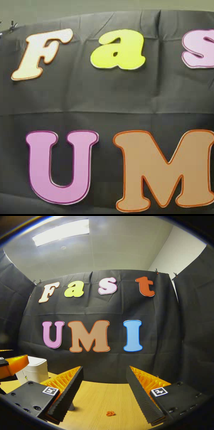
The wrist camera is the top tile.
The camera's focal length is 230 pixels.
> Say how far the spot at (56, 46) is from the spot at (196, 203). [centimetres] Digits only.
92.3
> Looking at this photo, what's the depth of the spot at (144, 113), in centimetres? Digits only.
74.3
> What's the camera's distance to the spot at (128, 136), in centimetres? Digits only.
68.5
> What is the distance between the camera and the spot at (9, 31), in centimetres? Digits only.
119.9
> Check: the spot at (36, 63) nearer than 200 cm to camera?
Yes.
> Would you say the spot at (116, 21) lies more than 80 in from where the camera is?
No.
